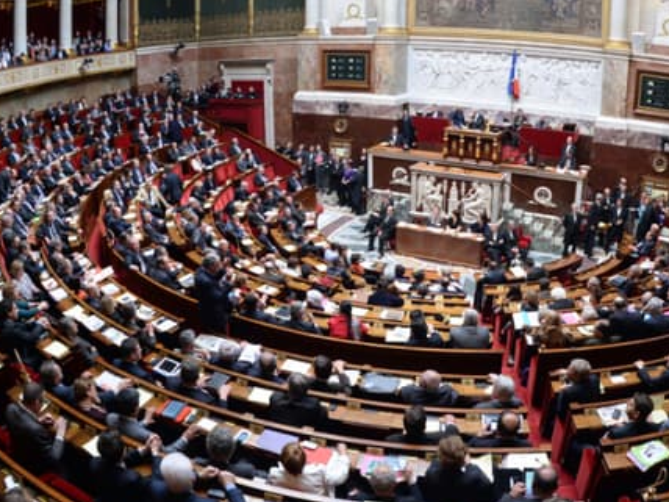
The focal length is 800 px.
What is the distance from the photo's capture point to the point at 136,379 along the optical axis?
8055 millimetres

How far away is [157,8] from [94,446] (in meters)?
27.9

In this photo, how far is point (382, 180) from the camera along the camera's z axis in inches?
996

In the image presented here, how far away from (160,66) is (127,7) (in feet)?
7.83

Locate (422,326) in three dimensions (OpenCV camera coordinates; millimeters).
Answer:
(1100, 932, 9821)

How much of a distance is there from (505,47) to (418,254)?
9805 millimetres

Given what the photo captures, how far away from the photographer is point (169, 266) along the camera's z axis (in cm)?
1276

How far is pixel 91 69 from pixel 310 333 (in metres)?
21.9

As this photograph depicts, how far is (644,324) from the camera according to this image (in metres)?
9.85

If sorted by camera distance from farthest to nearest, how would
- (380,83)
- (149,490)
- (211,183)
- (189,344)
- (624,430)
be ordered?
(380,83) > (211,183) > (189,344) > (624,430) > (149,490)

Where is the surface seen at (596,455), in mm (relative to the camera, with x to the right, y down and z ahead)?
(2338, 1834, 6879)

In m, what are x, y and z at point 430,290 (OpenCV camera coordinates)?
(1.62, 0.66, 13.29)

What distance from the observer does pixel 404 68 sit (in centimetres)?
2769

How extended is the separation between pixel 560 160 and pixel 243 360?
17358 millimetres

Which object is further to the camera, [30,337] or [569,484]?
[30,337]

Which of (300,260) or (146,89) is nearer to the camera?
(300,260)

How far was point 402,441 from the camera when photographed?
23.6ft

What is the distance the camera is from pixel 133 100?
1115 inches

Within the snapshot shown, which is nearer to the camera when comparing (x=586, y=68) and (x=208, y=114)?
(x=586, y=68)

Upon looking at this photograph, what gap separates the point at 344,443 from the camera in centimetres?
694

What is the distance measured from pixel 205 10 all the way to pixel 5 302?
2505 cm

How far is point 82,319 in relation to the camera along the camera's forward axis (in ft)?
32.6

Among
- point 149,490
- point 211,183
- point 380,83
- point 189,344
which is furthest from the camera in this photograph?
point 380,83
